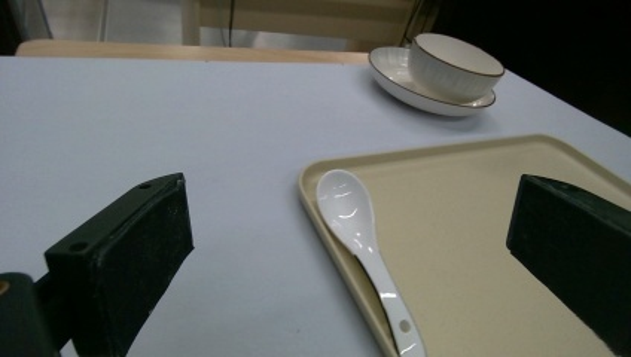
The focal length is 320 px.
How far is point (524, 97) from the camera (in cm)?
55.2
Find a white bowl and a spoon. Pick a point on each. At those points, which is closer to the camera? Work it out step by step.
White bowl: at (456, 70), depth ≈ 36.1 cm
Spoon: at (344, 204), depth ≈ 24.8 cm
Depths: 24.8 < 36.1
Closer to the camera: spoon
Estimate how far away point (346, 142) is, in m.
0.329
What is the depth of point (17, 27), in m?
1.087
